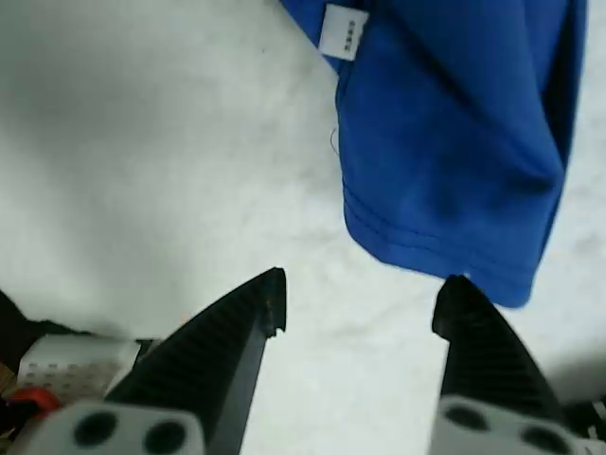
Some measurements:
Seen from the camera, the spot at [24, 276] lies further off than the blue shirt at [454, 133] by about 0.05m.
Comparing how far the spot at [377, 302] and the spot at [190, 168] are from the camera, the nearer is the spot at [190, 168].
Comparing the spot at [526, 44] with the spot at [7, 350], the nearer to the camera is the spot at [526, 44].
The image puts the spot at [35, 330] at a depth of 0.23m.
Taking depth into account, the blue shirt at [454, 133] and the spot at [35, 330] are 0.23m apart.
